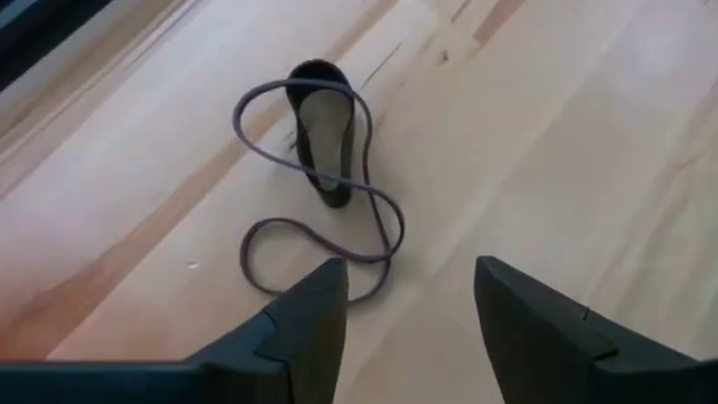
1. What is the distance between the camera and pixel (314, 274)?
93 mm.
2. What is the distance between the camera and pixel (276, 206)?
166 mm.
3. What is the distance between the camera and pixel (545, 52)?
184 mm.
4. What is the distance between the camera and pixel (531, 402)?
75 mm.
5. What is the distance between the camera and pixel (568, 265)?
160 mm.
6. What is the distance between the camera and pixel (243, 61)?
182 mm.
7. How far away from the viewer does pixel (413, 332) sit?
153 mm.
